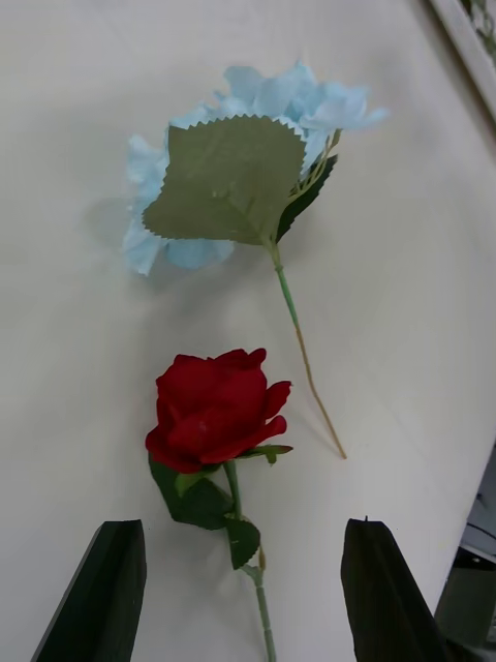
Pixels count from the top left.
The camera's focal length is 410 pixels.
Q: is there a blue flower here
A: yes
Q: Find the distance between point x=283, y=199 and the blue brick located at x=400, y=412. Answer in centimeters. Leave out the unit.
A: can't see any blue brick
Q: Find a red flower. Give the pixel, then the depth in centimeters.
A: x=218, y=410, 22.2 cm
